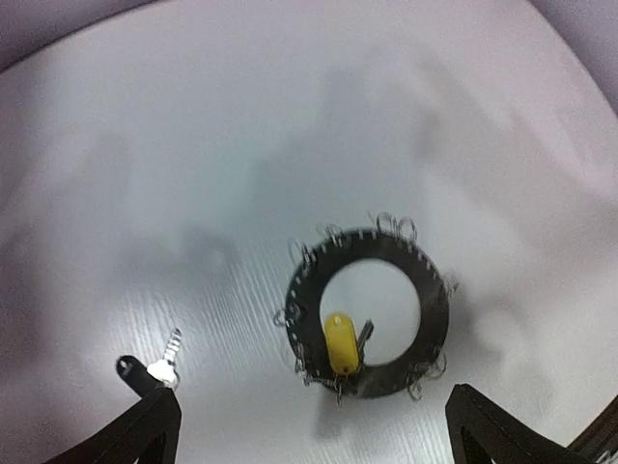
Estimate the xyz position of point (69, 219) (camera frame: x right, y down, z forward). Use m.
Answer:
(-0.232, -0.014, 0.274)

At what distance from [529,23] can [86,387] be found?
84.5 cm

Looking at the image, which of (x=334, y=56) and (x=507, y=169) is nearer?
(x=507, y=169)

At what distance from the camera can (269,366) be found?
9.85 inches

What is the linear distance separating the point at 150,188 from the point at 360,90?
24.3cm

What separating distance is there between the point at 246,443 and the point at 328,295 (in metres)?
0.14

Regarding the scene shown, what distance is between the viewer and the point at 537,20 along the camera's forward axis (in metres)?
0.44

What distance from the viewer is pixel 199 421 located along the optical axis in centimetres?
23.1

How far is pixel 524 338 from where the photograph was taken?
26.6 centimetres

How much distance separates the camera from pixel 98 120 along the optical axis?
311mm

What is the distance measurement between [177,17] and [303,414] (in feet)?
1.61

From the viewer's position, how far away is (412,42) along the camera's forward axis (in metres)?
0.37

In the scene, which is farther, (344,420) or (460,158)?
(460,158)

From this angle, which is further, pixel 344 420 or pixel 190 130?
pixel 190 130

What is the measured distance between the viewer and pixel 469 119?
339mm

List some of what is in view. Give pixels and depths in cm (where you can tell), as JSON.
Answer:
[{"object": "hoop", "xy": [430, 290]}, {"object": "black-headed key", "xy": [163, 360], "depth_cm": 24.4}]

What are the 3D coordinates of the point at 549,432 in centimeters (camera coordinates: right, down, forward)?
(26.2, 21.0, 23.7)

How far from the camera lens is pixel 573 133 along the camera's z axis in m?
0.35
